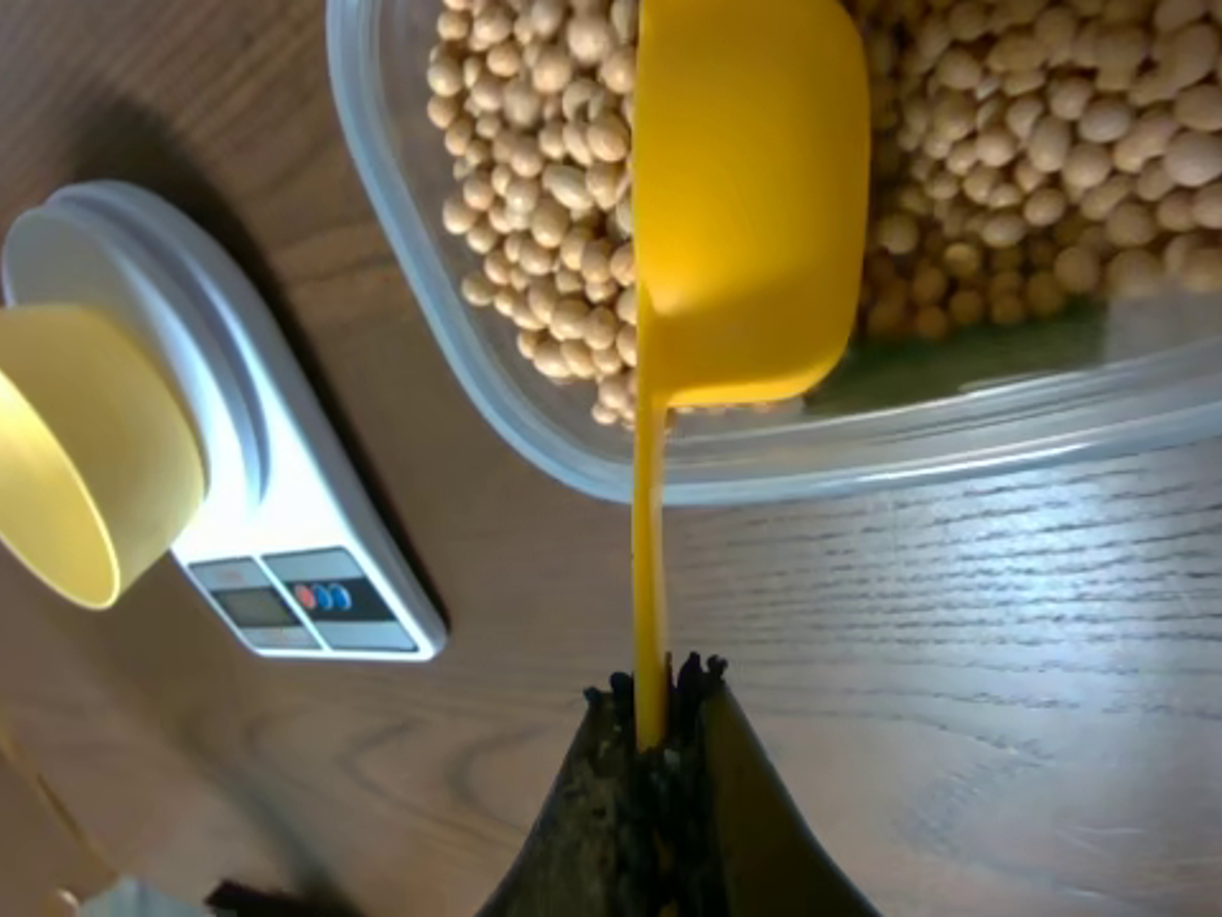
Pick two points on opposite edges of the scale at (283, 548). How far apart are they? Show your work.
Real size: about 21.7 cm
Edge pixels: (62, 189), (368, 658)
Apparent size = sqrt((368 - 62)^2 + (658 - 189)^2) = 560 px
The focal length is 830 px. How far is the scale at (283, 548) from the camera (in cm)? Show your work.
Distance from the camera = focal length * real size / apparent size = 830 * 21.7 / 560 = 32.2 cm
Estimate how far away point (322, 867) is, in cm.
56.5
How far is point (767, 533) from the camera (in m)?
0.24
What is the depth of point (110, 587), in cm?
31.4
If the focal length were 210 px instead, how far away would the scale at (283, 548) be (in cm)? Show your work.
Distance from the camera = focal length * real size / apparent size = 210 * 21.7 / 560 = 8.1 cm
